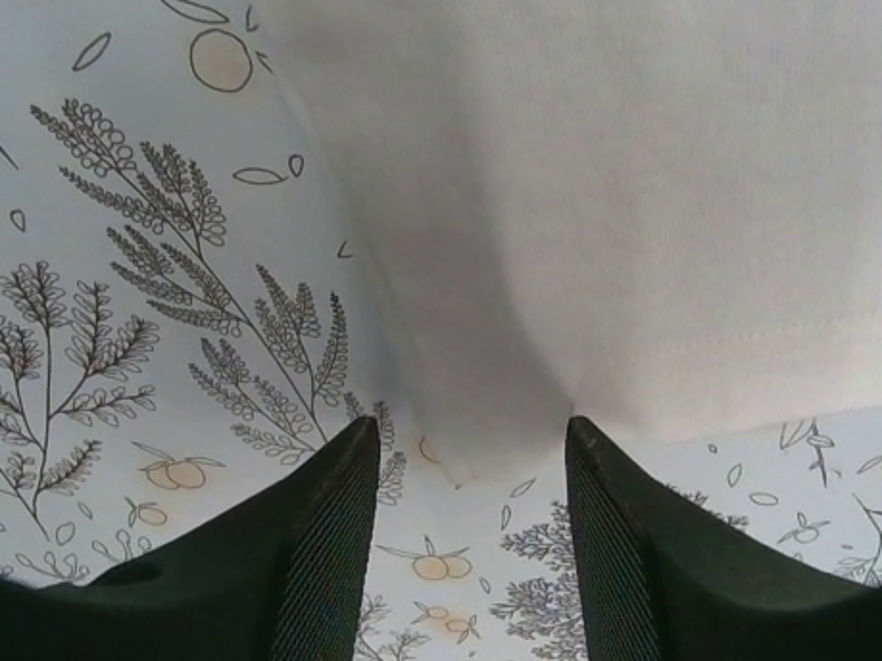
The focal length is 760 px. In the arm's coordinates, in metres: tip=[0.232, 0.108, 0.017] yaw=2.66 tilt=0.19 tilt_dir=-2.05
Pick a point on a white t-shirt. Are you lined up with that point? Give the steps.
White t-shirt: at (704, 148)
Where the gripper would land: (470, 406)
Offset right in the picture ≈ 0.037 m
Offset up in the picture ≈ 0.057 m
Picture right, in the arm's axes = (cos(yaw), sin(yaw)) = (cos(2.66), sin(2.66)) = (-0.886, 0.463)
Picture up, in the arm's axes = (-sin(yaw), cos(yaw)) = (-0.463, -0.886)
Move = offset right × picture right + offset up × picture up = 0.037 × (-0.886, 0.463) + 0.057 × (-0.463, -0.886) = (-0.059, -0.033) m
Target = tip + move = (0.232, 0.108) + (-0.059, -0.033) = (0.173, 0.075) m
Distance to move = √((-0.059)² + (-0.033)²) = 0.068 m
Lined up (within 0.02 m)? 0.068 ≥ 0.02, so no
